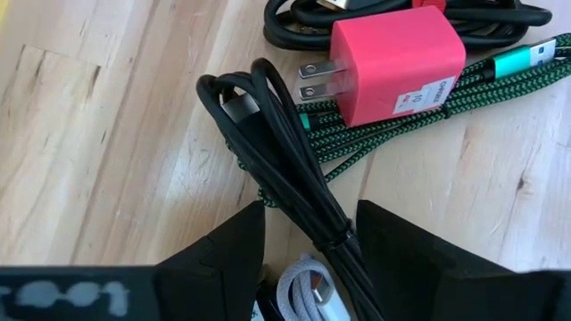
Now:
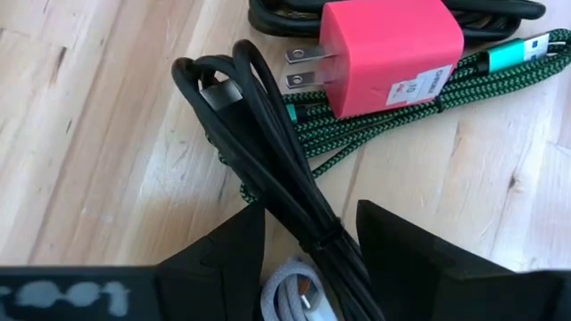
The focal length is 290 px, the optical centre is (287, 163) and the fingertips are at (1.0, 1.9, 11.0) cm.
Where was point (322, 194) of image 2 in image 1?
[334, 197]
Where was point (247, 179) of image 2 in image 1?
[264, 184]
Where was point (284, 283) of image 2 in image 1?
[297, 279]
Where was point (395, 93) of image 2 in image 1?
[402, 103]
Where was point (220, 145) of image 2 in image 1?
[239, 153]
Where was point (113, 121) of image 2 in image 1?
[142, 132]
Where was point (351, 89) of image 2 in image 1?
[359, 100]
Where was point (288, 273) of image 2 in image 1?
[302, 269]
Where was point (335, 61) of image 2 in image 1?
[345, 74]
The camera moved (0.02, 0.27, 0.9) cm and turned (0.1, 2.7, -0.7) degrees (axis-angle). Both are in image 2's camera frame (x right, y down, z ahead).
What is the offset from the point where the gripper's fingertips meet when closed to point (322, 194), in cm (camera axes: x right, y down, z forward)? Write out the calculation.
Match in image 1: (334, 197)
Lens distortion: small
With the camera's turn undone = (334, 197) rotated by (-0.1, -2.7, 0.7) degrees = (320, 198)
Shift in y = 198 - 194 = 4 px, too small to triangulate
Depth by eye ≈ 11.7 cm
Right of the camera = (x - centre x) * depth / focal length = (322 - 287) * 11.7 / 290 = 1.4 cm
Down from the camera = (y - centre y) * depth / focal length = (194 - 163) * 11.7 / 290 = 1.3 cm
From the fingertips = (right, down, depth) - fingertips = (1.4, 1.3, 11.7) - (1.0, 1.9, 11.0) = (0.4, -0.6, 0.7) cm
Is that point where the fingertips would close? maybe
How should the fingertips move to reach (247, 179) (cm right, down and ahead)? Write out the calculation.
Match in image 1: (264, 184)
Lens distortion: small
With the camera's turn undone = (264, 184) rotated by (-0.1, -2.7, 0.7) degrees = (250, 184)
Shift in y = 184 - 179 = 5 px, too small to triangulate
Depth by eye ≈ 11.2 cm
Right of the camera = (x - centre x) * depth / focal length = (247 - 287) * 11.2 / 290 = -1.5 cm
Down from the camera = (y - centre y) * depth / focal length = (179 - 163) * 11.2 / 290 = 0.6 cm
From the fingertips = (right, down, depth) - fingertips = (-1.5, 0.6, 11.2) - (1.0, 1.9, 11.0) = (-2.5, -1.3, 0.2) cm
Is that point where the fingertips would close? maybe
